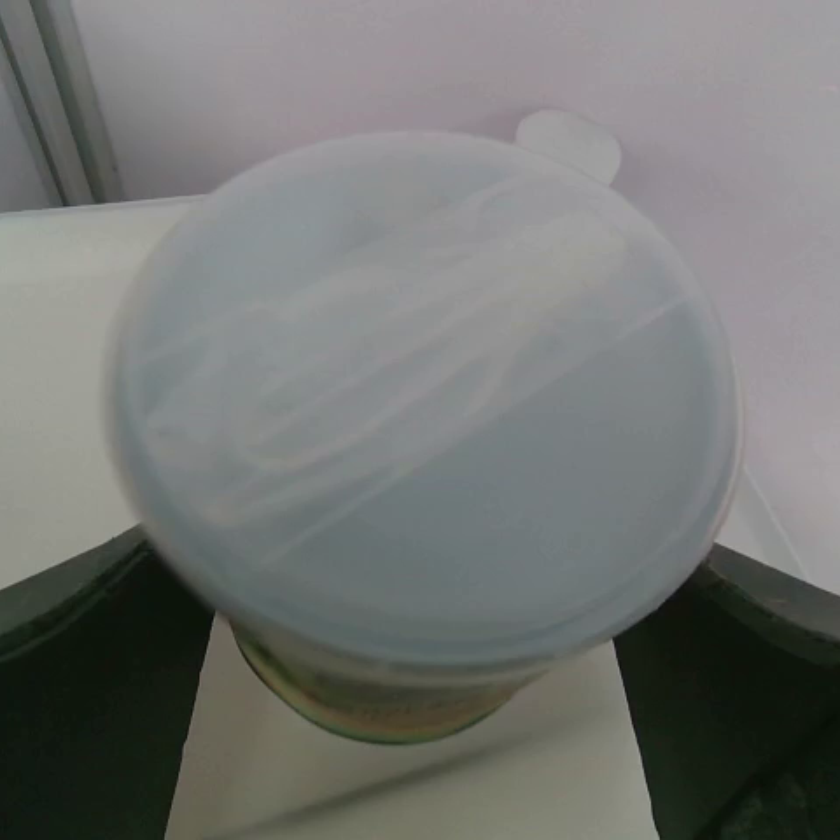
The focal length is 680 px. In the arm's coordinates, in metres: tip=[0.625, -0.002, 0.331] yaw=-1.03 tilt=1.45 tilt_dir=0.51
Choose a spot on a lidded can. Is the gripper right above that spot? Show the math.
Lidded can: at (422, 403)
Spot straight below the gripper: (408, 506)
Error right in the image ~ -0.009 m, ignoring height (the point only appears right of the landing spot because of the viewpoint)
Error up in the image ~ -0.023 m, ignoring height (the point only appears above the landing spot because of the viewpoint)
Image right, in the arm's axes = (cos(yaw), sin(yaw)) = (cos(-1.03), sin(-1.03)) = (0.515, -0.857)
Image up, in the arm's axes = (-sin(yaw), cos(yaw)) = (0.857, 0.515)
Move = error right * image right + error up * image up = -0.009 * (0.515, -0.857) + (-0.023) * (0.857, 0.515) = (-0.024, -0.004) m
Goal = tip + move = (0.625, -0.002) + (-0.024, -0.004) = (0.601, -0.006) m
Length of the move = sqrt((-0.024)**2 + (-0.004)**2) = 0.024 m
Lined up (within 0.02 m)? 0.024 >= 0.02, so no
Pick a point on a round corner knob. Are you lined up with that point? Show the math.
Round corner knob: at (569, 137)
Spot straight below the gripper: (408, 506)
Error right in the image ~ 0.053 m
Error up in the image ~ 0.131 m
Image right, in the arm's axes = (cos(yaw), sin(yaw)) = (cos(-1.03), sin(-1.03)) = (0.515, -0.857)
Image up, in the arm's axes = (-sin(yaw), cos(yaw)) = (0.857, 0.515)
Move = error right * image right + error up * image up = 0.053 * (0.515, -0.857) + 0.131 * (0.857, 0.515) = (0.140, 0.022) m
Goal = tip + move = (0.625, -0.002) + (0.140, 0.022) = (0.765, 0.020) m
Length of the move = sqrt(0.140**2 + 0.022**2) = 0.142 m
Lined up (within 0.02 m)? 0.142 >= 0.02, so no
